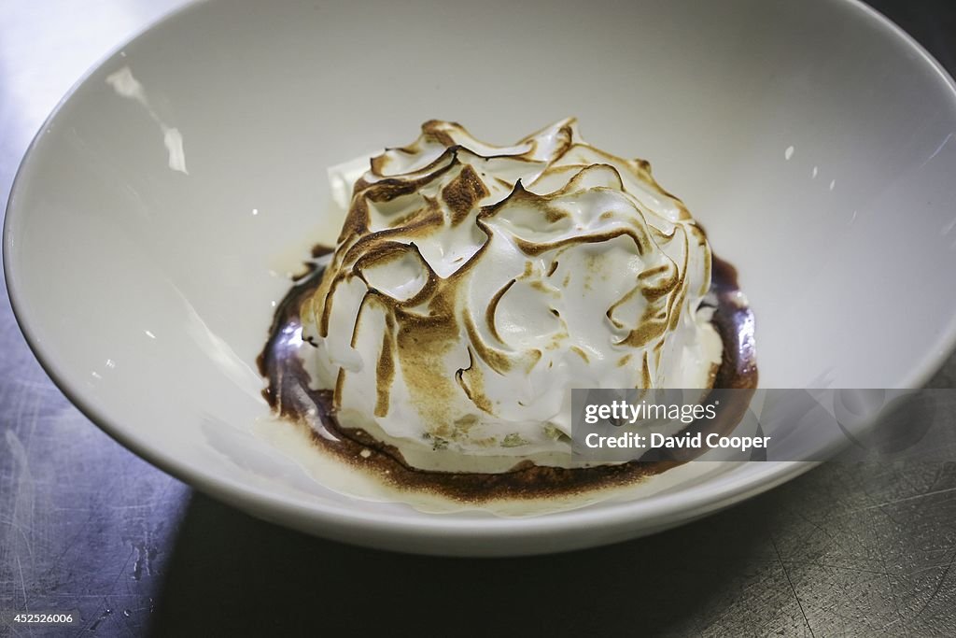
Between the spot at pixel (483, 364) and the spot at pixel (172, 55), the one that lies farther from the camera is the spot at pixel (172, 55).
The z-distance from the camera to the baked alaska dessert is 281 mm.
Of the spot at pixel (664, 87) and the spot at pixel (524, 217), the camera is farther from the spot at pixel (664, 87).
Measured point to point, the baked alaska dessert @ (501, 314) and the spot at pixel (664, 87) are 108 mm apart.
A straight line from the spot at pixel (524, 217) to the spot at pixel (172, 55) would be 107 mm long.
